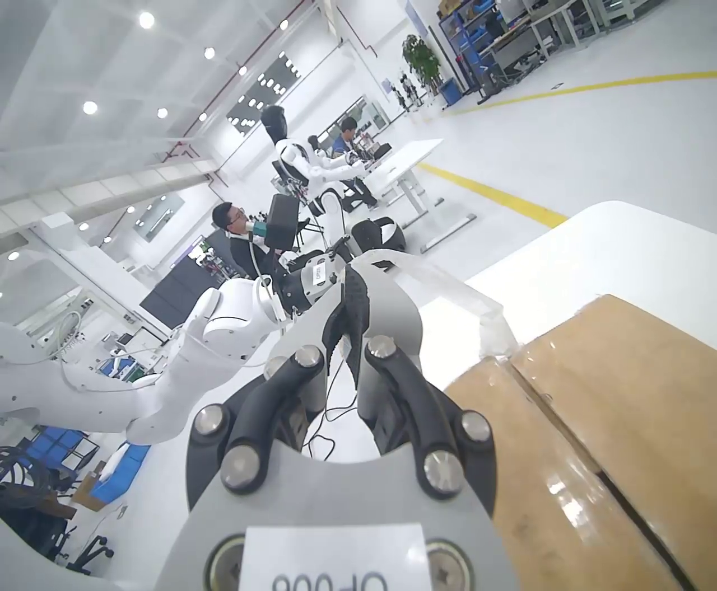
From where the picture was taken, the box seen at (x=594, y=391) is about 0.19 meters away.
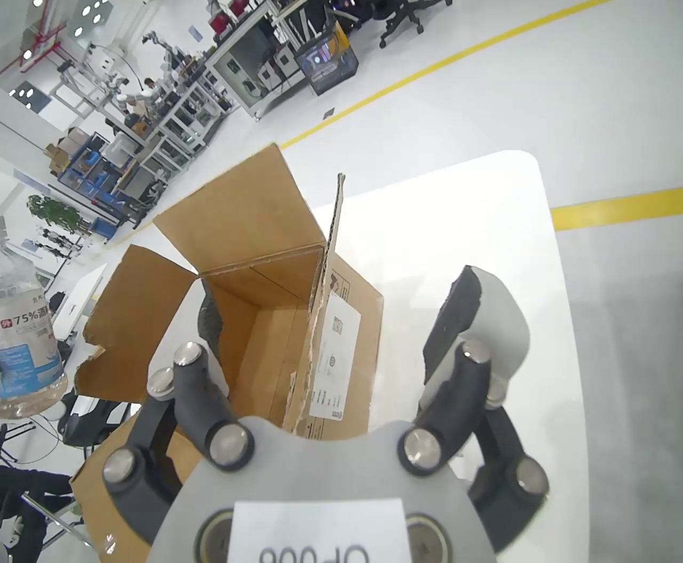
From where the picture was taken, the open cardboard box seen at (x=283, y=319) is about 0.51 meters away.
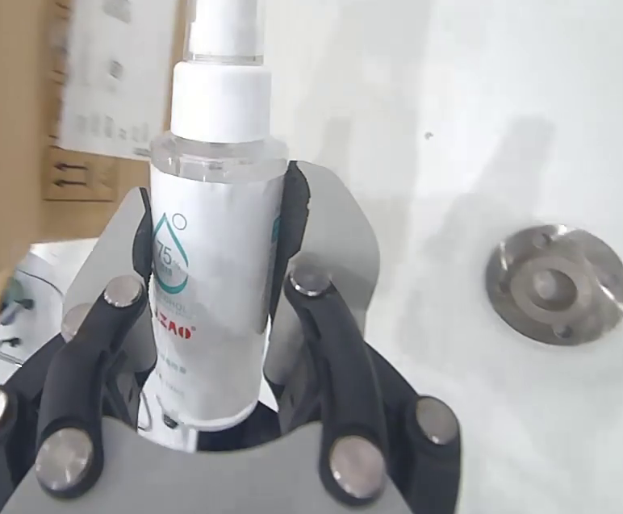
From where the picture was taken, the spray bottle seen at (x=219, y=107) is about 0.09 meters away.
